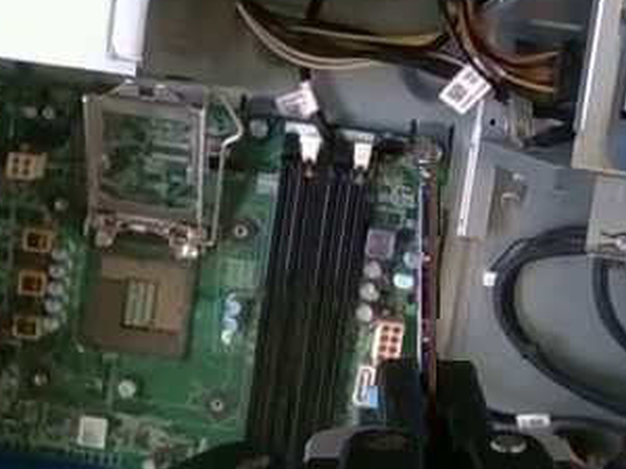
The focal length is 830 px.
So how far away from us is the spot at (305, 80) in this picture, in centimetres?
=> 33.6 cm
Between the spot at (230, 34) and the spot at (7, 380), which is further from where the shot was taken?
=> the spot at (7, 380)
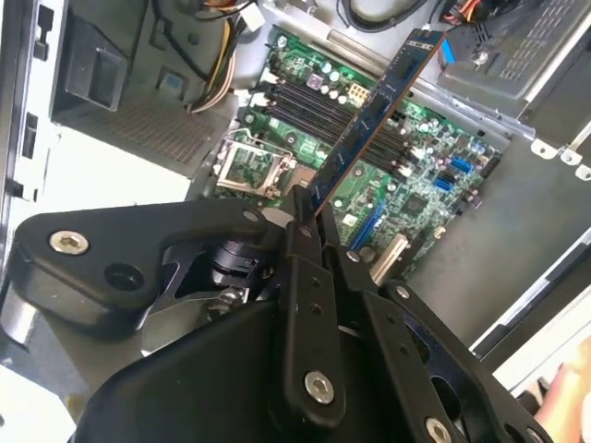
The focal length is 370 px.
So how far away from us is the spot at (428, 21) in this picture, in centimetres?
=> 31.6 cm
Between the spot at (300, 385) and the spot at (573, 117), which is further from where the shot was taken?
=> the spot at (573, 117)
